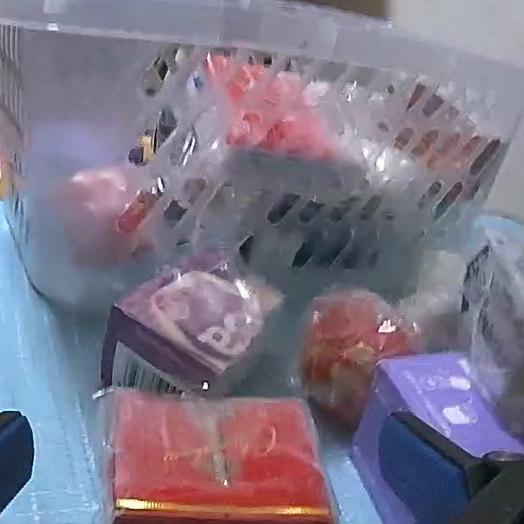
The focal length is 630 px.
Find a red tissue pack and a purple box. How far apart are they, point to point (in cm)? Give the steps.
Red tissue pack: pixel (216, 488), depth: about 14.2 cm
Purple box: pixel (184, 332), depth: about 19.6 cm
Difference in the image plane: about 3.4 cm
Depth difference = 19.6 - 14.2 = 5.4 cm
Total distance = sqrt(difference in the image plane^2 + depth difference^2) = sqrt(3.4^2 + 5.4^2) = 6.4 cm
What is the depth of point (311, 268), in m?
0.30
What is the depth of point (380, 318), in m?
0.21
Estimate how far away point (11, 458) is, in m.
0.13
